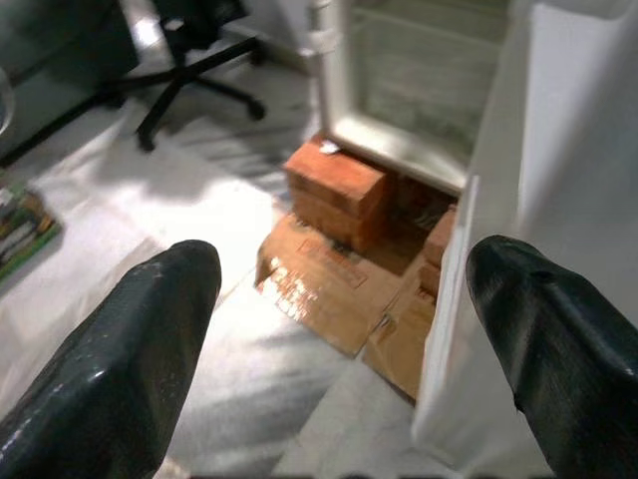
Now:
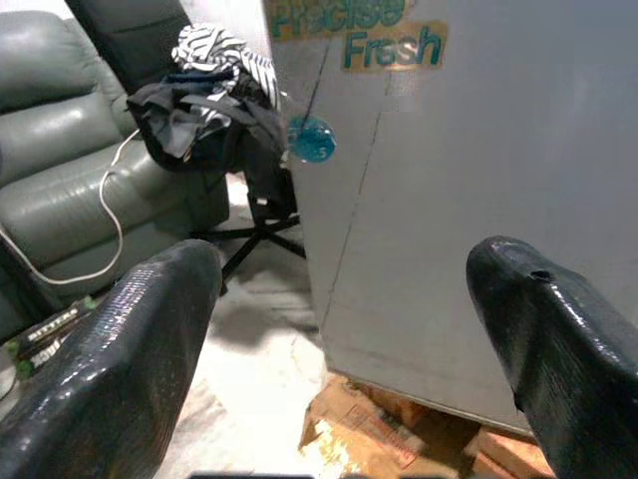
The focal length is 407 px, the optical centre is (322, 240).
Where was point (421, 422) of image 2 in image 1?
[370, 248]
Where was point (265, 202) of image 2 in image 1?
[180, 24]
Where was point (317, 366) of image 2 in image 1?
[266, 209]
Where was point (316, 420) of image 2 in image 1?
[269, 258]
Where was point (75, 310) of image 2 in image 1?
out of view
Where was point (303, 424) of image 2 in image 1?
[257, 263]
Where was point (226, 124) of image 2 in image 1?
out of view
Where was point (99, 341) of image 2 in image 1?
on the gripper
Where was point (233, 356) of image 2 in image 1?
[176, 210]
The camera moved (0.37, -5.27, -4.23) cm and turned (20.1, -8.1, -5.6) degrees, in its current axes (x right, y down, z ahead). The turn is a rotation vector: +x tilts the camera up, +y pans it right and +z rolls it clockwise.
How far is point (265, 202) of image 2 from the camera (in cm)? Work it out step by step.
Same point in image 1: (180, 24)
Lens distortion: small
Corrected for the turn = (180, 24) rotated by (-20.1, 8.1, 5.6) degrees = (266, 180)
Parallax in y = 180 - 202 = -22 px
Pixels from centre = 180 - 240 = -60 px
Depth = (focal length * move down - pixels from centre * move ahead) / parallax = (407 * (-5.27) - (-60) * (-4.23)) / (-22) = (-2144.89 - 253.8) / (-22) = -2398.69 / (-22) = 109.0 cm
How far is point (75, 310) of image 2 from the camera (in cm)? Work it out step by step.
Same point in image 1: out of view, so can't triangulate
Depth by eye: about 116.1 cm
